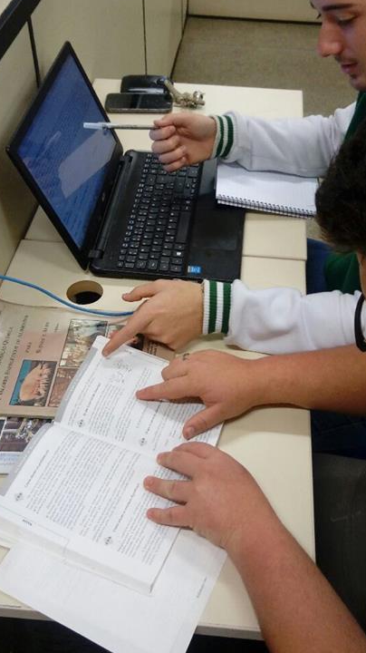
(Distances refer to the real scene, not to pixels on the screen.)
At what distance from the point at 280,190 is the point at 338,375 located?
46 centimetres

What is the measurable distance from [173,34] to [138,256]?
2240 mm

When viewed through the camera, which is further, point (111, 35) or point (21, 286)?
point (111, 35)

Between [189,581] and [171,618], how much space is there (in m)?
0.04

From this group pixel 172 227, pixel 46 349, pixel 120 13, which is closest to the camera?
pixel 46 349

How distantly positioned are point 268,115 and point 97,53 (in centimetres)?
50

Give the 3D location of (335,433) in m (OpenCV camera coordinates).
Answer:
(0.27, 0.19, 1.07)

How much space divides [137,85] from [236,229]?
54cm

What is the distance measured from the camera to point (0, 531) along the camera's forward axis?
2.36ft

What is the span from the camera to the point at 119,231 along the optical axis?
3.54 ft

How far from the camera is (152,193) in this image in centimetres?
115

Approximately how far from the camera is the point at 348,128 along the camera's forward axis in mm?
1212

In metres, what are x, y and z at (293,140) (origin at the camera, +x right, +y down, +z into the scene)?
(0.22, -0.37, 1.21)

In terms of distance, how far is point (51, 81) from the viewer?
3.30 ft

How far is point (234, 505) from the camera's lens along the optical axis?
2.30 ft

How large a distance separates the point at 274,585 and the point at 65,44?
949 mm

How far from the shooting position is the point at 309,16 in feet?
10.7

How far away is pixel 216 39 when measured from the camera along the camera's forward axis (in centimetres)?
320

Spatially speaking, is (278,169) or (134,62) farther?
(134,62)

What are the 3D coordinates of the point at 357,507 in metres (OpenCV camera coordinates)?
(0.28, 0.29, 0.98)

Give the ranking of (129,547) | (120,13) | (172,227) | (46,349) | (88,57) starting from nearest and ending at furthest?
(129,547), (46,349), (172,227), (88,57), (120,13)

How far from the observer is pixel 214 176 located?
121 cm

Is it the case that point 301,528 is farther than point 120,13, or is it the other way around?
point 120,13
